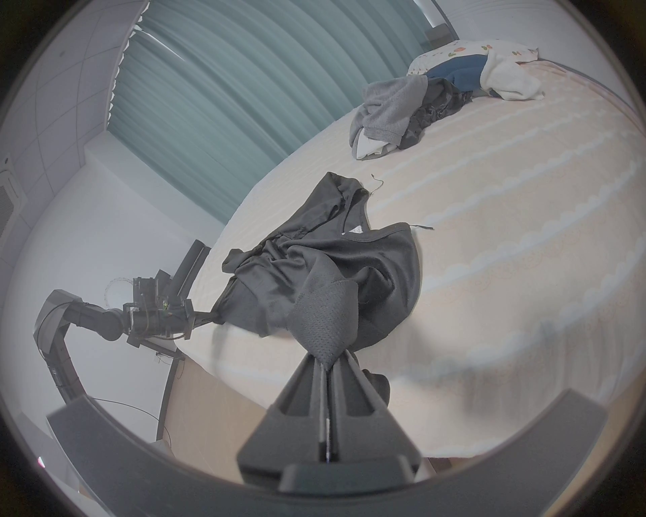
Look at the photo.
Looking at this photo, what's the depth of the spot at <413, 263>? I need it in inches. 6.6 in
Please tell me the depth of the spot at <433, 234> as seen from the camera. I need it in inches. 6.8 in
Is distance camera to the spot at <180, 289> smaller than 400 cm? Yep
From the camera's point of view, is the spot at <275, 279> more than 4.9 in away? Yep
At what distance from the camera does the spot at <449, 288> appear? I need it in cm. 13.6 cm
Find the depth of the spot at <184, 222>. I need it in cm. 206.0 cm
